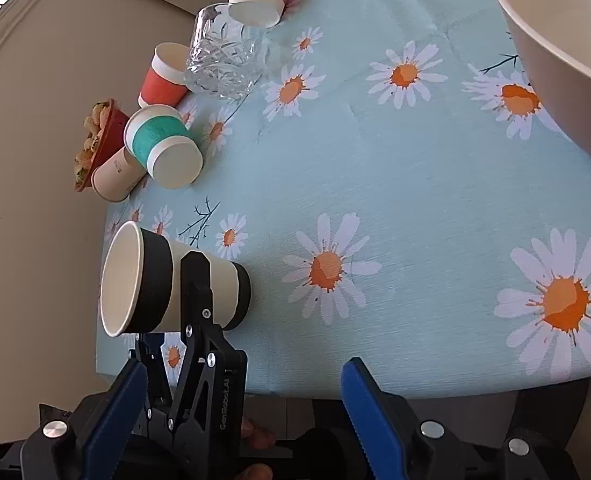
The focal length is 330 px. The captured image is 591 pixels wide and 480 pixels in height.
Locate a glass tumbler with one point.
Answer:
(223, 50)

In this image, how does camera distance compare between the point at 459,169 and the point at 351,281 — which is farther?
the point at 351,281

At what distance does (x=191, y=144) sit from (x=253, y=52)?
110mm

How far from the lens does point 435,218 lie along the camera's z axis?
0.509ft

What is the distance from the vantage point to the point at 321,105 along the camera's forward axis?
0.229 m

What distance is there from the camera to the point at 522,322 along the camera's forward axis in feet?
0.376

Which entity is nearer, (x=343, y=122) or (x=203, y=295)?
(x=203, y=295)

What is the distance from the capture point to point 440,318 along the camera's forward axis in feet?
0.465

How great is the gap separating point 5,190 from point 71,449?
0.890 meters

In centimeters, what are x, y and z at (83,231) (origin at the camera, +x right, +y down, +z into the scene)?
(-56.0, -3.9, 75.0)

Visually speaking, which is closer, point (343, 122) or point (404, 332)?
point (404, 332)

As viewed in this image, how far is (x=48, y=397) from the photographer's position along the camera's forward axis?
21.76 inches

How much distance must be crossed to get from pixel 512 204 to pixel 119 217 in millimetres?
540

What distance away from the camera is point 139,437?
164 mm

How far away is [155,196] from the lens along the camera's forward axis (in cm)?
40.1

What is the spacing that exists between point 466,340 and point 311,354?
91 mm

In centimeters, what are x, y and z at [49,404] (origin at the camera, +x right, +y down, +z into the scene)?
(-57.8, 38.1, 54.9)

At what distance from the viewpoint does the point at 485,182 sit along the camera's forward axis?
0.460ft
